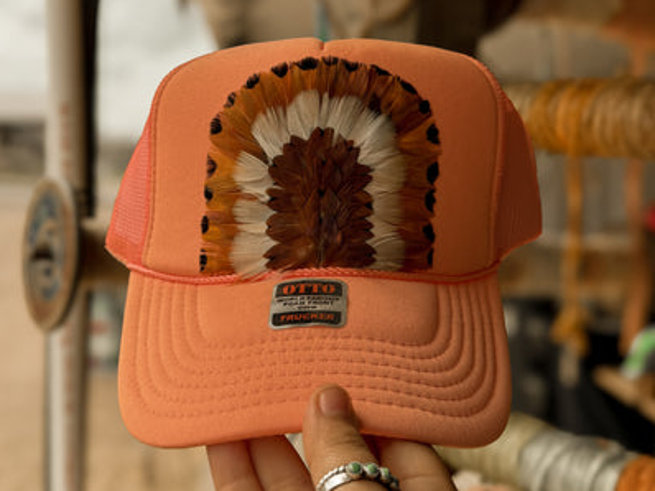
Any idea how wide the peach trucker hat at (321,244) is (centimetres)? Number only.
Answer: 21.5
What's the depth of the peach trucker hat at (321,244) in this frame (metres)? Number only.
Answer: 0.504
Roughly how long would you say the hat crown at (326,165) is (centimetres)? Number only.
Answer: 18.6
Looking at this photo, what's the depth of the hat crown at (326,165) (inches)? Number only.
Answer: 19.5
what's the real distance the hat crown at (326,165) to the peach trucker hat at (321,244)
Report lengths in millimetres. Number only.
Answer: 37
